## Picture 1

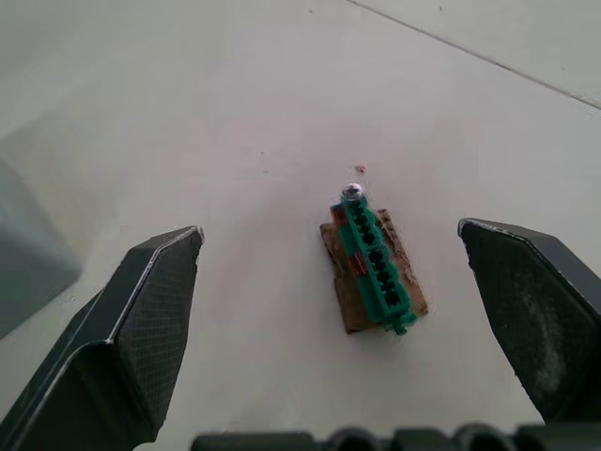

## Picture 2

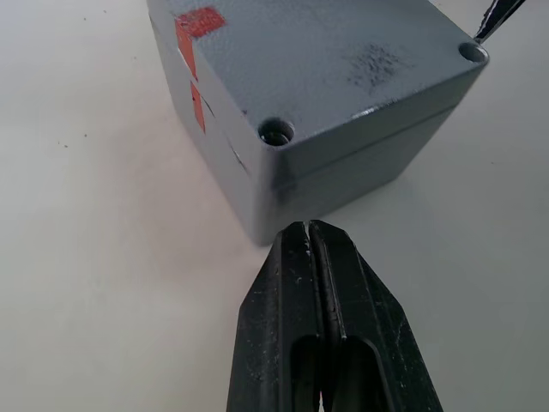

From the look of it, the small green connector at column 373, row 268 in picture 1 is 0.12 m from the camera.
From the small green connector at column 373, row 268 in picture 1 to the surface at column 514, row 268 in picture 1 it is 0.05 m.
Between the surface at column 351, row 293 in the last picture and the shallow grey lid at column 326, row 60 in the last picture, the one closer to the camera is the surface at column 351, row 293 in the last picture.
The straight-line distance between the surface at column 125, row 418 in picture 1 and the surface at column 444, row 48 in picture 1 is 0.22 m.
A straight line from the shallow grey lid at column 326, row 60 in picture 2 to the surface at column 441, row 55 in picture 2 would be 0.03 m long.
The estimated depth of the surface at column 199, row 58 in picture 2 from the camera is 0.09 m.
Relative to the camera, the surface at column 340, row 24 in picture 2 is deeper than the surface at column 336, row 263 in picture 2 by 0.03 m.
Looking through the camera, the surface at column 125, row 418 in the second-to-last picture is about 0.06 m away.
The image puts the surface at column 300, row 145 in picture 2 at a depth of 0.08 m.
